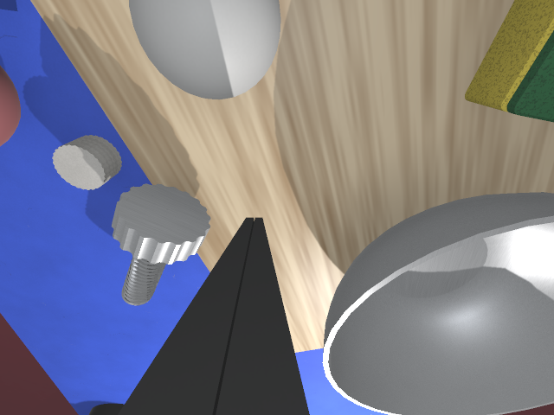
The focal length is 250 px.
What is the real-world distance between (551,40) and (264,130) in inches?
4.53

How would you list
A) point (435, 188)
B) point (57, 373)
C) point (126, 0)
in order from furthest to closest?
point (57, 373)
point (435, 188)
point (126, 0)

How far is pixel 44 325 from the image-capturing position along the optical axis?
23.8 cm

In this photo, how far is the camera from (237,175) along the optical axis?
0.151m

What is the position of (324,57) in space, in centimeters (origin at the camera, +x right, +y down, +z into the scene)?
(2.2, -7.1, 11.8)

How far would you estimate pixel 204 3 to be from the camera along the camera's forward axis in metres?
0.068

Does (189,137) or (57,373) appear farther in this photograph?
(57,373)

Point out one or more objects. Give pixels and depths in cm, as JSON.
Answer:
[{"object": "cap", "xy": [87, 162], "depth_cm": 13.0}, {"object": "bowl", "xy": [450, 311], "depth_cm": 20.4}, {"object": "bolt", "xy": [156, 234], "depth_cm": 12.1}]

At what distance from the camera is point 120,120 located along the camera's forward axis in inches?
5.29

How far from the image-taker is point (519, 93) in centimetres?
9.6

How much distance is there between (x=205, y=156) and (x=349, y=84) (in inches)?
3.38

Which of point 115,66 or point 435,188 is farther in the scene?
point 435,188

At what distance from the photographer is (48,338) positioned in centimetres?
25.0

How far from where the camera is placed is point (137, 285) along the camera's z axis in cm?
15.7

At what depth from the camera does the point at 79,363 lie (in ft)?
0.906

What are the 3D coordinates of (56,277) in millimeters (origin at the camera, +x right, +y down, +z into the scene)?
(-177, 56, 202)

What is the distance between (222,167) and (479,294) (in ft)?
0.706

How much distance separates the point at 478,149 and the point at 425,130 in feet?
0.113
